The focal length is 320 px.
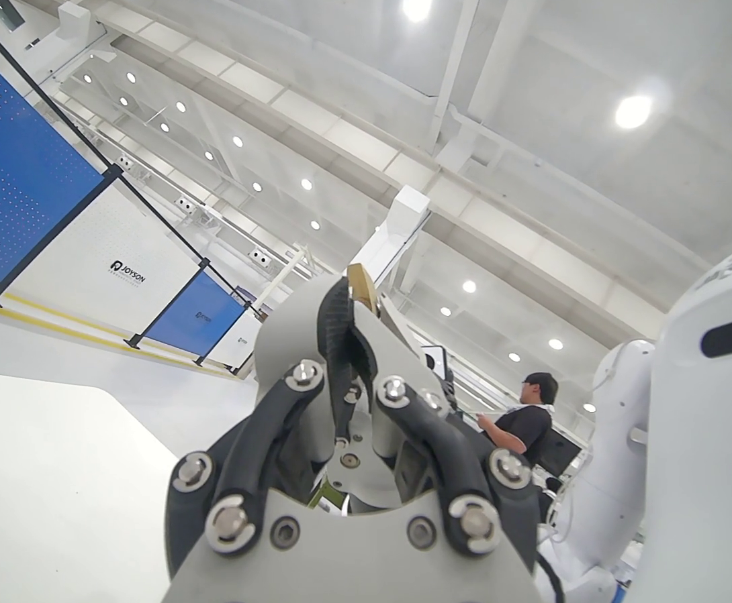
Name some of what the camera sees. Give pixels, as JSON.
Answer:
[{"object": "key", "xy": [360, 286]}]

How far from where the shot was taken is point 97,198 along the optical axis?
80.43 inches

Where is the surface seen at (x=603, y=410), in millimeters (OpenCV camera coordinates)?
(324, 148, 422)

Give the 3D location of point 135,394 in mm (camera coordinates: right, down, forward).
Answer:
(-1649, 663, 2223)

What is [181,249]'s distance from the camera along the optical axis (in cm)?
295.3

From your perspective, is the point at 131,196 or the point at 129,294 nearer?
the point at 131,196

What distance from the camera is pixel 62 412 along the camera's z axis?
0.469 meters

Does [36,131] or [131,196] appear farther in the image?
[131,196]

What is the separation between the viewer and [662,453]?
0.784 feet

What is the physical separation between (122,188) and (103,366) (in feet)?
4.173

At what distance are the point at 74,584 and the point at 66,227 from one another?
2498 mm

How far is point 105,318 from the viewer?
2.650 meters

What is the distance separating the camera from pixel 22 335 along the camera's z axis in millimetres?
1715

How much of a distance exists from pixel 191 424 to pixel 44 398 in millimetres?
2314

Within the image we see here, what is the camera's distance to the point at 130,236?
2.423 meters

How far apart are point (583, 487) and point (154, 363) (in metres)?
3.579

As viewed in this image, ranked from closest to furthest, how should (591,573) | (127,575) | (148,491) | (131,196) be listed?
1. (127,575)
2. (591,573)
3. (148,491)
4. (131,196)

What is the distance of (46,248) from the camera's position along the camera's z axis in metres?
1.921
